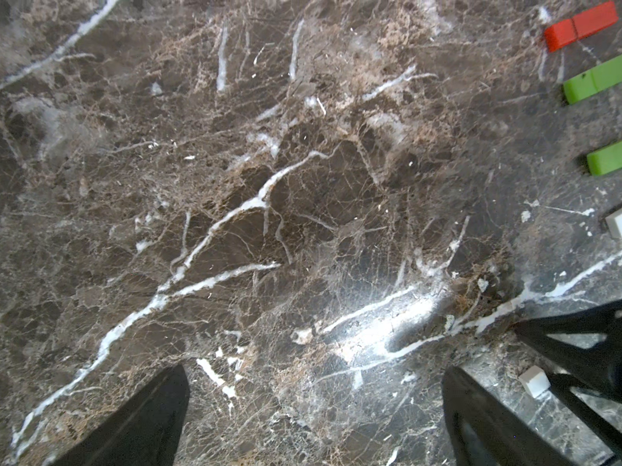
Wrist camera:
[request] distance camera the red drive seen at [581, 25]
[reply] 20.0 cm, roughly.
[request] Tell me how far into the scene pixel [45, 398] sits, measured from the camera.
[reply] The depth is 19.0 cm.
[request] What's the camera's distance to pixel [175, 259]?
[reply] I'd estimate 19.3 cm.
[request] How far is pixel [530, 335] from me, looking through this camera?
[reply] Estimated at 19.8 cm.
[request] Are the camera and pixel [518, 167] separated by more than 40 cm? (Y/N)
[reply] N
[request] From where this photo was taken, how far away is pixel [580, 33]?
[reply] Approximately 20.1 cm.
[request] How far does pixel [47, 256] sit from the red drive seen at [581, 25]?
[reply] Around 43.0 cm, point to point.
